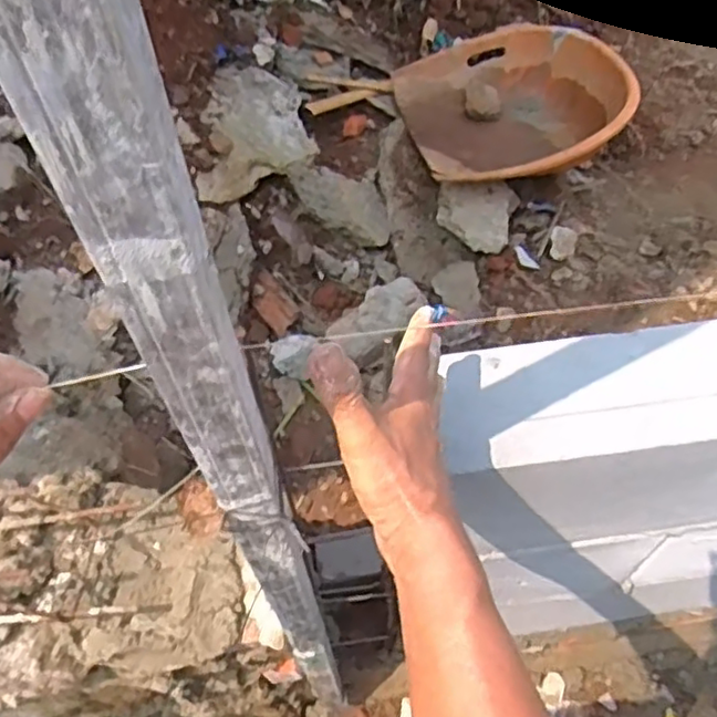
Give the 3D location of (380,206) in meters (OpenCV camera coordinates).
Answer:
(0.041, -0.291, 1.345)

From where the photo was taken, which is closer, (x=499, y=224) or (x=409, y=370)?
(x=409, y=370)

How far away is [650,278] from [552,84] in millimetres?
454

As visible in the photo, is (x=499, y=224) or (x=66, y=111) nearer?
(x=66, y=111)

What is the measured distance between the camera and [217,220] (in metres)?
1.175

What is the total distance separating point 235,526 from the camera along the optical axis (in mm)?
417

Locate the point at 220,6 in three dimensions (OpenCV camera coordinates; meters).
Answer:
(-0.251, -0.643, 1.281)

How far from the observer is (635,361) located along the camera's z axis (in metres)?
0.534

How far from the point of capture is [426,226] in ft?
4.393

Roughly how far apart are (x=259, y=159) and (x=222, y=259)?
0.193 meters

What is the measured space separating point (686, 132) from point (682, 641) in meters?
0.977

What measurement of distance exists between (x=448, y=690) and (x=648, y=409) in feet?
0.933

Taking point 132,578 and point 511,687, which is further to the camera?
point 132,578

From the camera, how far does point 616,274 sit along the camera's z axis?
4.374 ft

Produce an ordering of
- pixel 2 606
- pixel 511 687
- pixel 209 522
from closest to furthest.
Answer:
pixel 511 687 < pixel 209 522 < pixel 2 606

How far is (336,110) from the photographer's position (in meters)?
1.398

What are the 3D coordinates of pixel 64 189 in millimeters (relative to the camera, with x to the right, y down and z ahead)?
(-82, -47, 195)

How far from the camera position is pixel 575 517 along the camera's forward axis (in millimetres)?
608

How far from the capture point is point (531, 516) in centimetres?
60.3

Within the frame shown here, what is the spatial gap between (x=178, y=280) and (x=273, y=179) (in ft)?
3.500

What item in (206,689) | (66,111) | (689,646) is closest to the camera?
(66,111)

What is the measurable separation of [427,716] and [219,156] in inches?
41.14

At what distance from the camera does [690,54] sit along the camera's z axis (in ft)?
4.837
